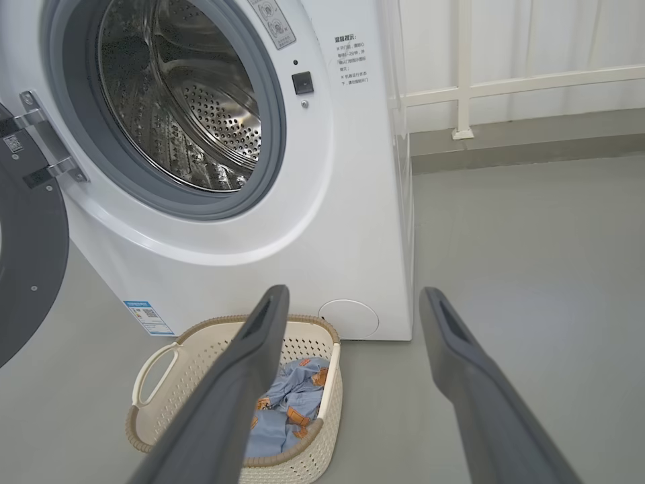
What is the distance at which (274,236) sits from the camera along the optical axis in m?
0.503

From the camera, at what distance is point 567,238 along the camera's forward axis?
0.693m

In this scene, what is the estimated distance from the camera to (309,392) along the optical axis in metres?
0.481

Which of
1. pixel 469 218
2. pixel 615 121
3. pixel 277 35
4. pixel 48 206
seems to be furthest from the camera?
pixel 615 121

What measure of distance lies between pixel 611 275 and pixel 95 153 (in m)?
0.896

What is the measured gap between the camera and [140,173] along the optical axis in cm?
52.3

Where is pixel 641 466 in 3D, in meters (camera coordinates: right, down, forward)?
(0.381, 0.269, 0.355)

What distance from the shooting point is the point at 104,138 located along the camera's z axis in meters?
0.491

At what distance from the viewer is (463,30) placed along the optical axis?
908 mm

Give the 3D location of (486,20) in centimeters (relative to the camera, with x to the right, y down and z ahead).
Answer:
(47.8, -64.6, 91.8)

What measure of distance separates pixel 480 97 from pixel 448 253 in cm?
67.3

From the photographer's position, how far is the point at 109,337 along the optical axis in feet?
2.593

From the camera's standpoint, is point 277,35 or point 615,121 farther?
point 615,121

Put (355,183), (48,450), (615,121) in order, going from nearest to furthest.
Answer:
1. (355,183)
2. (48,450)
3. (615,121)

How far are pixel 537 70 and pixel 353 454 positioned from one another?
44.96 inches

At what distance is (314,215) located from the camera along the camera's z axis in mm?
446

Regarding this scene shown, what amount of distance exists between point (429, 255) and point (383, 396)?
0.353m

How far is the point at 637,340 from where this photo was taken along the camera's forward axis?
0.476m

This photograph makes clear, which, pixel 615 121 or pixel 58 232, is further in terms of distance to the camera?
pixel 615 121

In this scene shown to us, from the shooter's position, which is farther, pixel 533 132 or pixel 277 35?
pixel 533 132

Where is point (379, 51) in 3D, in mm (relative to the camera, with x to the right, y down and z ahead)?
(55, -185, 317)

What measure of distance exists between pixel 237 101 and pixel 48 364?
2.371 feet

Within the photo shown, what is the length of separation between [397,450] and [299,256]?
0.301 meters
